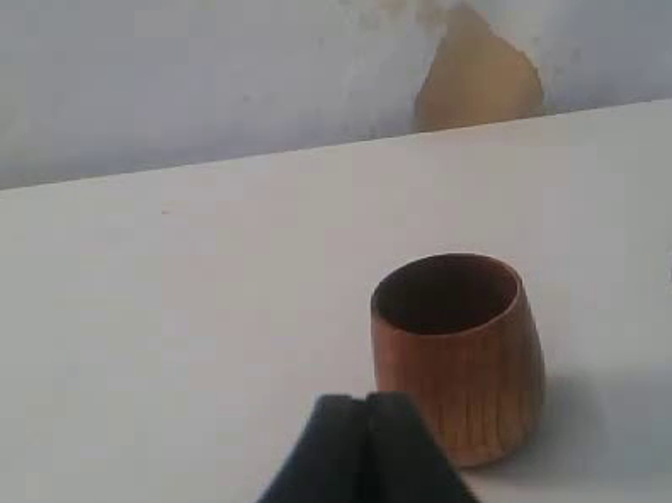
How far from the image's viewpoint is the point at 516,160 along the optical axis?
0.64 metres

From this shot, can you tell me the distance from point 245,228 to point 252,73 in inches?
7.04

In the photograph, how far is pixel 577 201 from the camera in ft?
1.86

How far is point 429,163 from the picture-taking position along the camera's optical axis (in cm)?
66.8

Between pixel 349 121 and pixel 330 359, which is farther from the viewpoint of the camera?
pixel 349 121

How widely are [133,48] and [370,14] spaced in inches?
8.45

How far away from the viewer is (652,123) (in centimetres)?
65.7

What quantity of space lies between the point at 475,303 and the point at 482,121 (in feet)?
1.25

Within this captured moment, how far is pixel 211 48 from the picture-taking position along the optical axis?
0.73 meters

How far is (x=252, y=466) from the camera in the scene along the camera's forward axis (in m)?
0.40

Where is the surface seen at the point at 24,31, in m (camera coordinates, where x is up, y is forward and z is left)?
(0.197, 0.752, 0.278)

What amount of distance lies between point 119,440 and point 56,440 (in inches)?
1.42

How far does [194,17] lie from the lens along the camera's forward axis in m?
0.72

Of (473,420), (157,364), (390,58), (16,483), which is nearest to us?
(473,420)

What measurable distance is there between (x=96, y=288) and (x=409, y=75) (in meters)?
0.32

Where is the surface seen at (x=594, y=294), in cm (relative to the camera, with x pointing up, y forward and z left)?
(-2.4, 46.8, -14.4)

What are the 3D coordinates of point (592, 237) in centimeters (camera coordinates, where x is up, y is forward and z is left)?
(0.9, 52.2, -16.1)

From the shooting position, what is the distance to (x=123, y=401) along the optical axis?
0.46 m

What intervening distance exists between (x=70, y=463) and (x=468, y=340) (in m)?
0.22

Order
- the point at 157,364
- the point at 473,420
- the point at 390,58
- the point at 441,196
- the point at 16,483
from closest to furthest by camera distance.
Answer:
the point at 473,420 < the point at 16,483 < the point at 157,364 < the point at 441,196 < the point at 390,58

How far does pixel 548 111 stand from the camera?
717 millimetres

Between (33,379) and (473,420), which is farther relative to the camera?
(33,379)

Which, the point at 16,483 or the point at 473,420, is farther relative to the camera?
the point at 16,483
